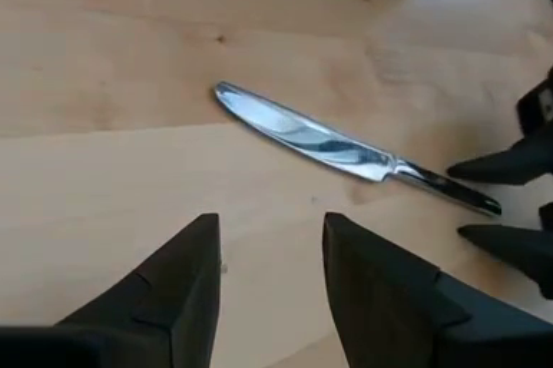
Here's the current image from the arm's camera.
Measuring sideways from the handle, which edge of the frame, right or left, could a ruler reach only in the longest distance? Left.
To blur out the handle for privacy, which half of the image should I blur, right or left? Right.
